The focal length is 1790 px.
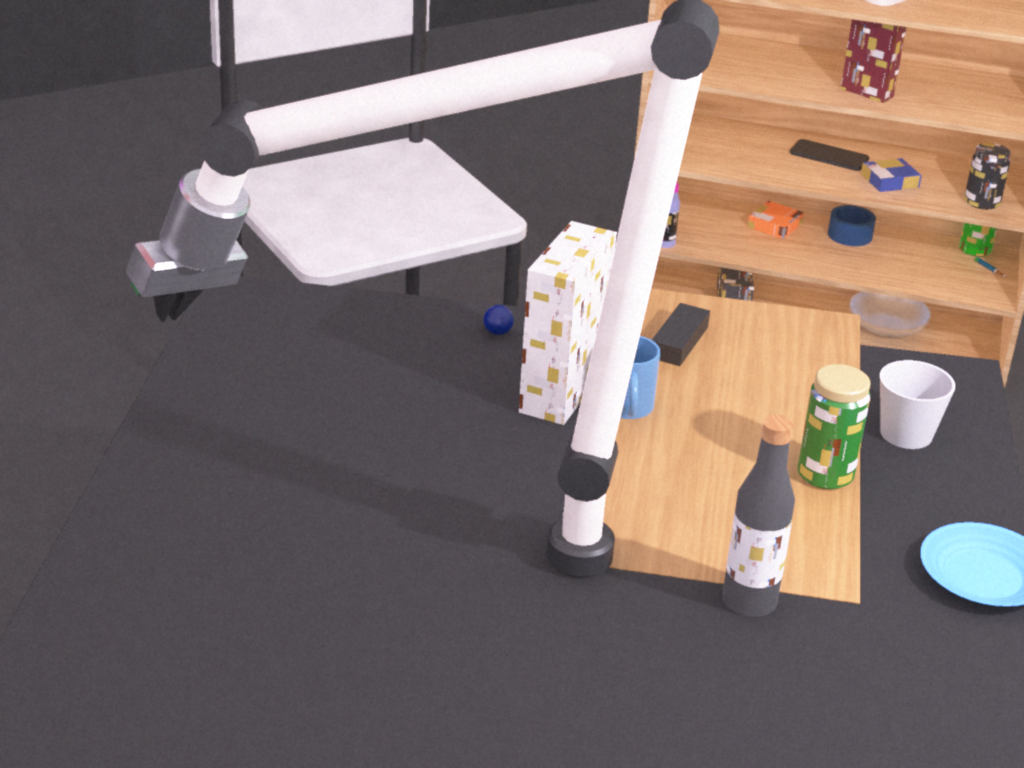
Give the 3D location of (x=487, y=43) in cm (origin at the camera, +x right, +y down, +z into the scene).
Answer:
(-6.9, -96.4, 505.2)

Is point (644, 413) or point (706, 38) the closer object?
point (706, 38)

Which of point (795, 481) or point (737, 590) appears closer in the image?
point (737, 590)

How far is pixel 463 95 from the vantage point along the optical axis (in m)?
1.680

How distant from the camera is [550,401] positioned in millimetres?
2187

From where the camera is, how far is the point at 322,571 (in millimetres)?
1939

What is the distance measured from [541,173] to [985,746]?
2783 millimetres

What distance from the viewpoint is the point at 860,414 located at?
80.95 inches

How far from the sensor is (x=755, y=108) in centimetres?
374.7

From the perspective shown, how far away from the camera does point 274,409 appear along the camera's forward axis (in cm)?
219.5

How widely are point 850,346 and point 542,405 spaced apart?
18.33 inches

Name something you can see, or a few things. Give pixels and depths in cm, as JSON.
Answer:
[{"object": "cup", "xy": [913, 402], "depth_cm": 214.5}, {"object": "plate", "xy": [977, 562], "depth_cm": 200.6}]

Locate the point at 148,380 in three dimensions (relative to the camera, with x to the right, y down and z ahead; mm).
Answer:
(-455, -4, 2235)

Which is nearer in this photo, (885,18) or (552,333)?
(552,333)

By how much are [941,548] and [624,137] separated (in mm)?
2699

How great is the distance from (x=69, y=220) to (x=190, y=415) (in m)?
2.016

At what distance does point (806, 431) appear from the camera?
6.866ft

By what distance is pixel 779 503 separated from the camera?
72.24 inches
